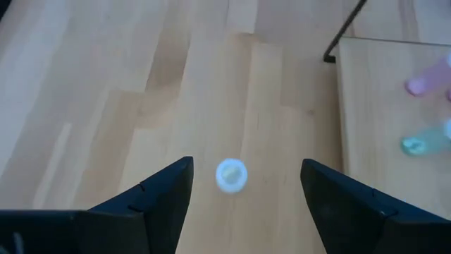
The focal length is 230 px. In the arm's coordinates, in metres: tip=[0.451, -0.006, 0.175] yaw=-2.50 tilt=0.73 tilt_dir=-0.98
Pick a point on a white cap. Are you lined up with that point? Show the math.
White cap: at (230, 170)
Spot straight below the gripper: (231, 199)
Offset right in the image ≈ -0.003 m
Offset up in the image ≈ 0.022 m
Image right, in the arm's axes = (cos(yaw), sin(yaw)) = (cos(-2.50), sin(-2.50)) = (-0.801, -0.598)
Image up, in the arm's axes = (-sin(yaw), cos(yaw)) = (0.598, -0.801)
Move = offset right × image right + offset up × image up = -0.003 × (-0.801, -0.598) + 0.022 × (0.598, -0.801) = (0.016, -0.016) m
Goal = tip + move = (0.451, -0.006) + (0.016, -0.016) = (0.467, -0.022) m
Length of the move = √(0.016² + (-0.016)²) = 0.023 m
Lined up (within 0.02 m)? 0.023 ≥ 0.02, so no
